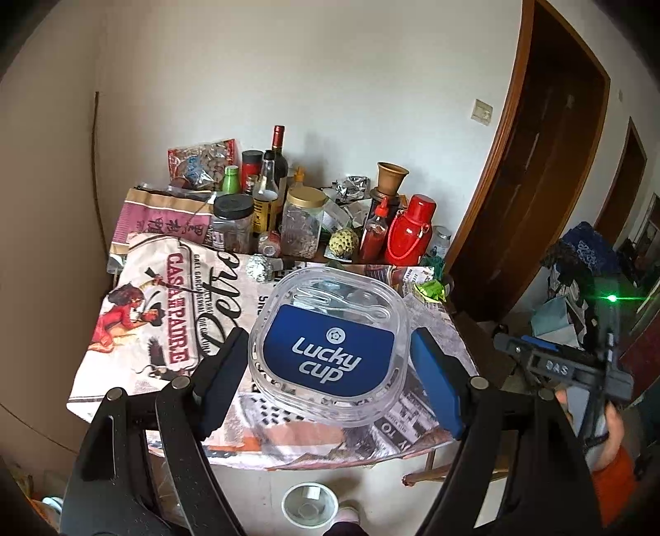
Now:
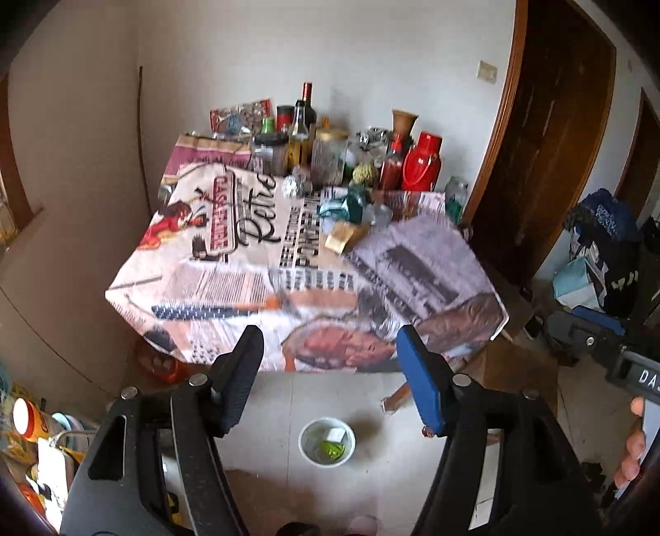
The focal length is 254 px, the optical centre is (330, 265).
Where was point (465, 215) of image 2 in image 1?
[445, 269]
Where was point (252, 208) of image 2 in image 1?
[213, 297]
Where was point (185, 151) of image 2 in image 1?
[135, 210]
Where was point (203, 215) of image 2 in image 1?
[158, 306]
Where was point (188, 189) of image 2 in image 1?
[139, 269]
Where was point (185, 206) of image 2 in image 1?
[137, 291]
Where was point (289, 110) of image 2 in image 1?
[256, 158]
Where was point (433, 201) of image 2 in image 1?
[420, 275]
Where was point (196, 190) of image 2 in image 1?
[147, 272]
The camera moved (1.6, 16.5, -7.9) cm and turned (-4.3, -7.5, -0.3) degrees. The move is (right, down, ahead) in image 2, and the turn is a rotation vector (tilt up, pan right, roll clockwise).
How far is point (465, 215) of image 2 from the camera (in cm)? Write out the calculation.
Match in image 1: (445, 269)
Lens distortion: too large to triangulate
Depth ≈ 112.7 cm
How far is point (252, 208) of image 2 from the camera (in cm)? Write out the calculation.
Match in image 1: (213, 297)
Lens distortion: too large to triangulate
Depth ≈ 58.2 cm
